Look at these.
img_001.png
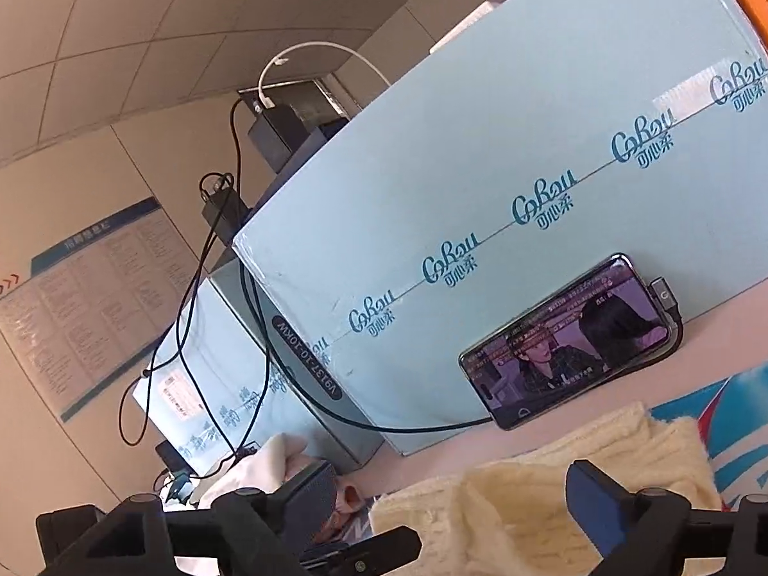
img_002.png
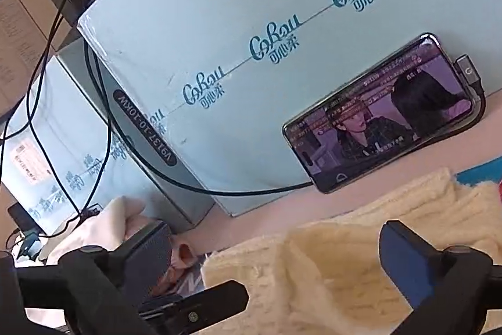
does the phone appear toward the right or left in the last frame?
right
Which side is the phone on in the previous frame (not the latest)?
right
